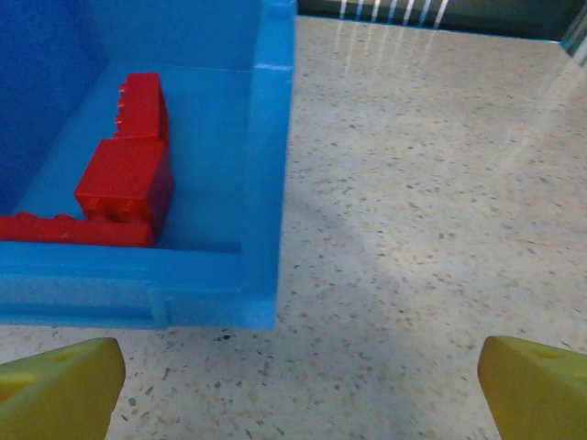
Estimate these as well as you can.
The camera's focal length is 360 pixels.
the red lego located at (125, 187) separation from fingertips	113 mm
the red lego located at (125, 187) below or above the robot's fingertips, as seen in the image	above
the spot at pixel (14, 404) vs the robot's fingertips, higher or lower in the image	lower
